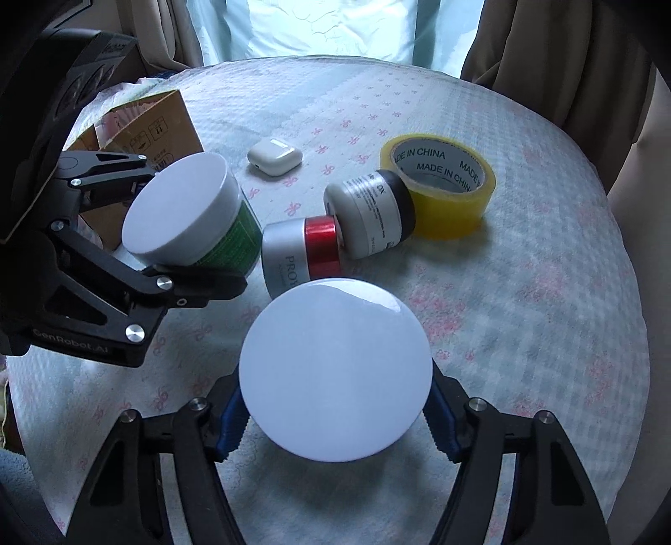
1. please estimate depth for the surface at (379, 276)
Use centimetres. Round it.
17 cm
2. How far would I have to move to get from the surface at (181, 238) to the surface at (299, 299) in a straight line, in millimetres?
53 mm
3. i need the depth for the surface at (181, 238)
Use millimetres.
86 mm
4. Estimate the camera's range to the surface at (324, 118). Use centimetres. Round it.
28 cm
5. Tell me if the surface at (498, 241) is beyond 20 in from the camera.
no
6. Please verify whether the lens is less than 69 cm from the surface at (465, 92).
yes
